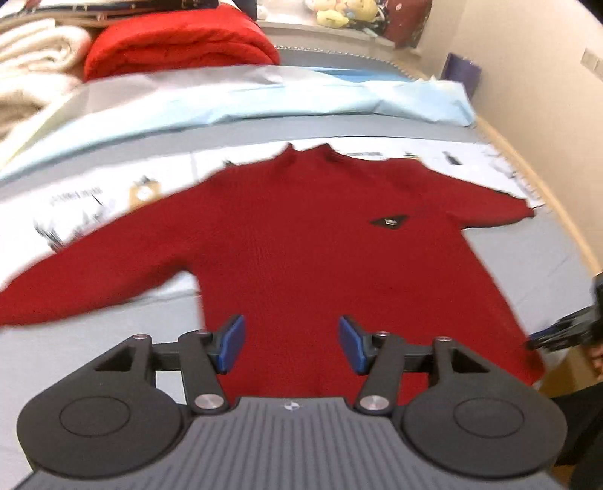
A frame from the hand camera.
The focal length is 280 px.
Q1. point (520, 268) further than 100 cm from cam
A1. No.

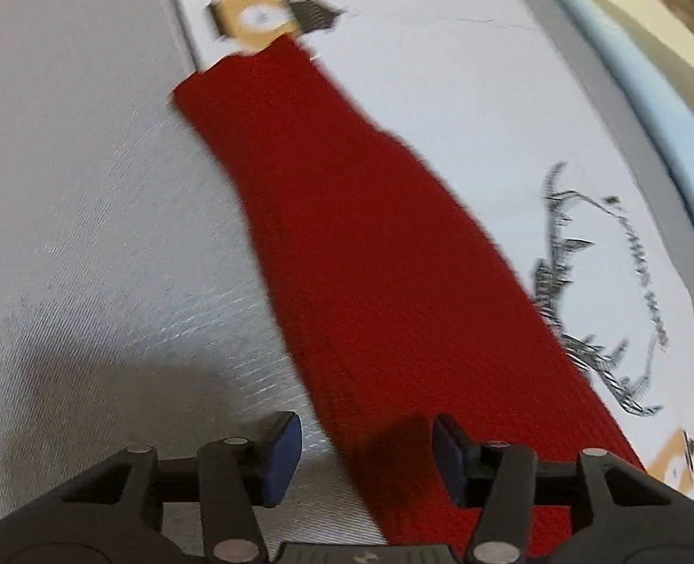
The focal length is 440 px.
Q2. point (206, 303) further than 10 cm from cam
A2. Yes.

